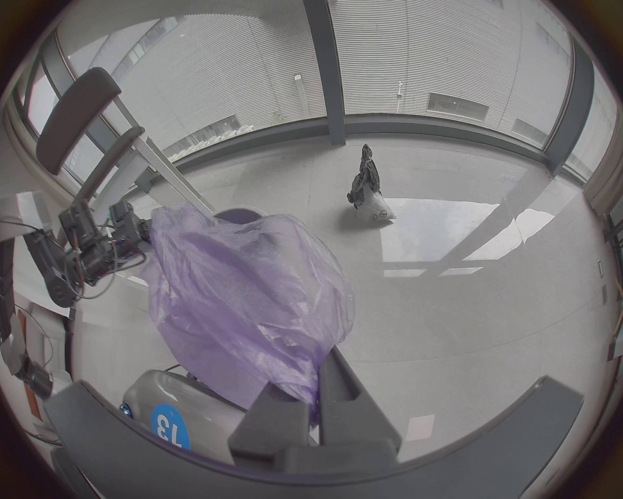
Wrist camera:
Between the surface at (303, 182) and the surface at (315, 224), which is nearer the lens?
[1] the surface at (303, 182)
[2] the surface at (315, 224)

[2] the surface at (315, 224)

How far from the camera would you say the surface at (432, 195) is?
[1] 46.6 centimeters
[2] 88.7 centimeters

[1] 46.6 centimeters

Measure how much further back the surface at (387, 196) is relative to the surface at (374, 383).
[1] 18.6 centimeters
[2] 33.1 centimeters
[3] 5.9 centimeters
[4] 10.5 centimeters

[1] 18.6 centimeters

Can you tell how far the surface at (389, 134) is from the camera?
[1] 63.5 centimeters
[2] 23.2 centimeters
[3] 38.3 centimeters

[1] 63.5 centimeters

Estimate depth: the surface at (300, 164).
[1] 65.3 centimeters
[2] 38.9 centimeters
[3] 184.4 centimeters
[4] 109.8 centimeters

[1] 65.3 centimeters

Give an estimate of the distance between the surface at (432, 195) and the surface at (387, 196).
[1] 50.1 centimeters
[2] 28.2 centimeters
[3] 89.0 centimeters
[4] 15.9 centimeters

[4] 15.9 centimeters

